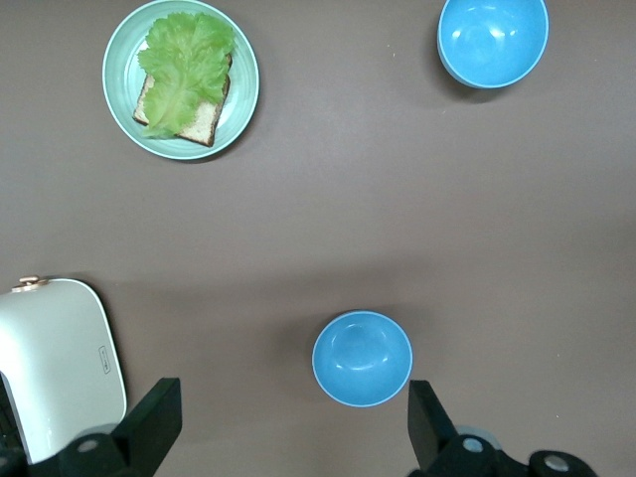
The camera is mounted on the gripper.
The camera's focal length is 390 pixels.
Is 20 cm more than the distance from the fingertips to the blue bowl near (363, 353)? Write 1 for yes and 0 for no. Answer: 0
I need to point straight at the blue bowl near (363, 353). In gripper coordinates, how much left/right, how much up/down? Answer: 7.1 cm to the right; 13.3 cm down
